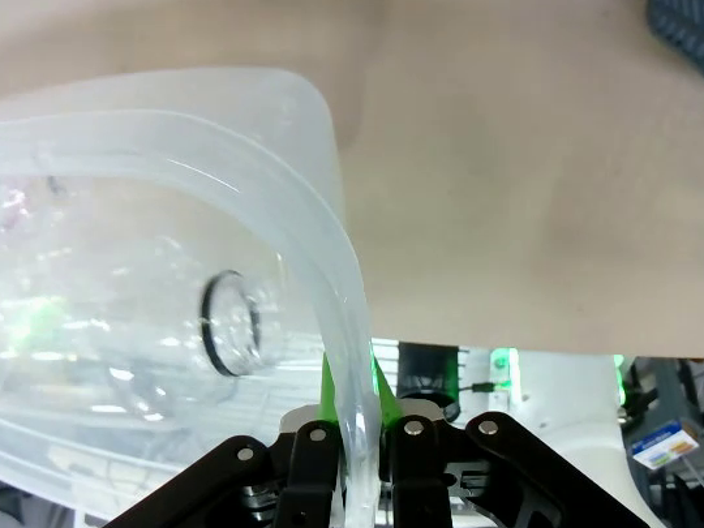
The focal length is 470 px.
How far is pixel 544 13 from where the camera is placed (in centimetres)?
21.5

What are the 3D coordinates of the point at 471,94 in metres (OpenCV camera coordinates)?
(0.068, -0.096, 0.251)

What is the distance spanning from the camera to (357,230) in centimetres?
32.0

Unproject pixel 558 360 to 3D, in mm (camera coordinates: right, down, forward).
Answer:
(236, 109, 497)

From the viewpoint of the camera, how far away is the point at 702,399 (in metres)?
1.792

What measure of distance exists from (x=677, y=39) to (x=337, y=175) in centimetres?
21.6

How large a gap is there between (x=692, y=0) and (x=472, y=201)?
0.184 meters

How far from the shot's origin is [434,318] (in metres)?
0.368

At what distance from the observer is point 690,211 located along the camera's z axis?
274mm

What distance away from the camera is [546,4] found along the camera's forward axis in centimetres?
21.1

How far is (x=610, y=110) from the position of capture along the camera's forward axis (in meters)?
0.242

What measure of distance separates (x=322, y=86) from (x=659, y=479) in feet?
8.600

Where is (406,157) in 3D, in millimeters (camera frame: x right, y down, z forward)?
(33, -65, 282)

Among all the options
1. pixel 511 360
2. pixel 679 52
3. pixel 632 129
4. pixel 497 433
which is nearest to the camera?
pixel 497 433

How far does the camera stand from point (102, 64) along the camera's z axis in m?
0.257

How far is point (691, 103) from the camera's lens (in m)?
0.227

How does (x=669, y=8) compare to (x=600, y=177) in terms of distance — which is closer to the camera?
(x=669, y=8)

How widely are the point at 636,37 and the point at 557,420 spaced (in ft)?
1.255

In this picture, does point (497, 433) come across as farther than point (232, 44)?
No

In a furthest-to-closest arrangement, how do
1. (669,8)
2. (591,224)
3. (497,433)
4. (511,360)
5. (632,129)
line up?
(511,360), (591,224), (632,129), (669,8), (497,433)

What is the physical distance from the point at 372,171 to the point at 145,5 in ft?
0.572

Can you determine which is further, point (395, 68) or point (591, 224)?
point (591, 224)

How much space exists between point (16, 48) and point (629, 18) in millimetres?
392
